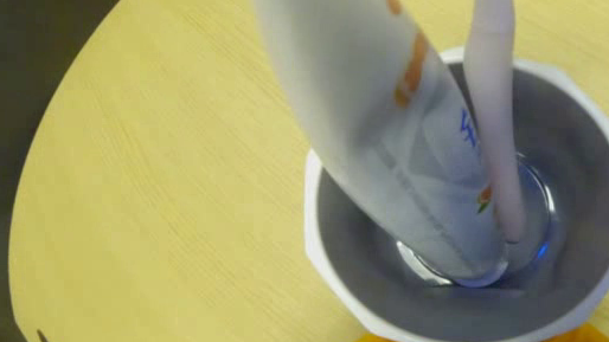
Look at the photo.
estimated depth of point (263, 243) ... 0.266 meters
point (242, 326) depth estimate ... 0.267 meters
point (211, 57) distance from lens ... 0.332 meters
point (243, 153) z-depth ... 0.288 meters
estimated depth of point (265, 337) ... 0.256 meters
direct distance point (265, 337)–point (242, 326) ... 0.022 meters
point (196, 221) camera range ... 0.300 meters
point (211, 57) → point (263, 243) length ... 0.191 meters
